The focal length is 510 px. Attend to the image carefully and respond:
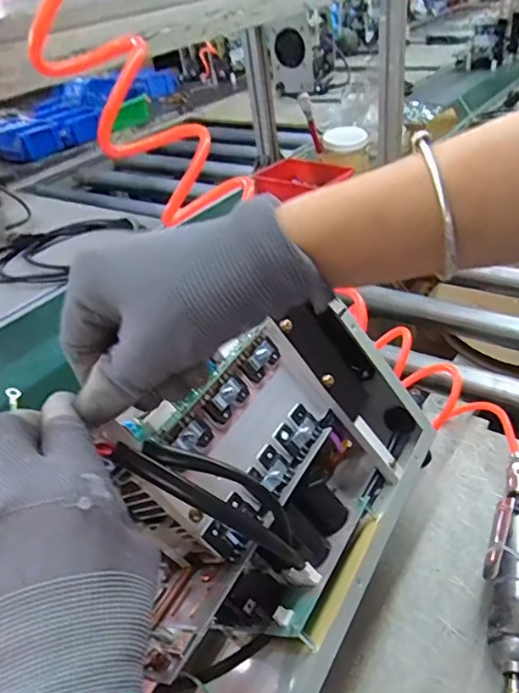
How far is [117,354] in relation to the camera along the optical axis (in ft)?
0.780

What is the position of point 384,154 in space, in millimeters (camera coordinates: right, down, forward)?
(296, -426, 1255)

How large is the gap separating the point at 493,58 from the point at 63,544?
2.296 metres

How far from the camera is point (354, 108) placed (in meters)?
1.421

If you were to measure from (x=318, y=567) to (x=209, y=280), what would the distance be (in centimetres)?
24.2

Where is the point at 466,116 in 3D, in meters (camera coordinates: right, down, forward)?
(0.575, -0.610, 1.485)

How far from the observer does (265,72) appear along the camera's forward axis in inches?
53.52

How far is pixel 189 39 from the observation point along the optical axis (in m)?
0.753

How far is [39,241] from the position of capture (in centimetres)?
125.2

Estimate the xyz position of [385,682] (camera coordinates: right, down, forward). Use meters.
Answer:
(0.100, 0.267, 0.359)

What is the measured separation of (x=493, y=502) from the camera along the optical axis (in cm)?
47.7

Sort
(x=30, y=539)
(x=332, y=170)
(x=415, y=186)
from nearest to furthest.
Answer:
1. (x=30, y=539)
2. (x=415, y=186)
3. (x=332, y=170)

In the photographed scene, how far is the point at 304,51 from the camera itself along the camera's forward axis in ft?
6.744

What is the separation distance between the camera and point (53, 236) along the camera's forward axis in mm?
1268

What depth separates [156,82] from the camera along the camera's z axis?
2.436 m

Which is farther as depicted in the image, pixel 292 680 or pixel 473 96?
pixel 473 96

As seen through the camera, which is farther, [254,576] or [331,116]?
[331,116]

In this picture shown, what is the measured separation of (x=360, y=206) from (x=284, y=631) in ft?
0.895

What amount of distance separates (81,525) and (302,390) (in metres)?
0.248

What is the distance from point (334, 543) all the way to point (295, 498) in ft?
0.167

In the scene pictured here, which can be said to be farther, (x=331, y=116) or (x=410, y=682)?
(x=331, y=116)

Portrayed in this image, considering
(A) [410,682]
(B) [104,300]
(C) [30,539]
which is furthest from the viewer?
(A) [410,682]

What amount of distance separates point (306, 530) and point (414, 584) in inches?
5.64
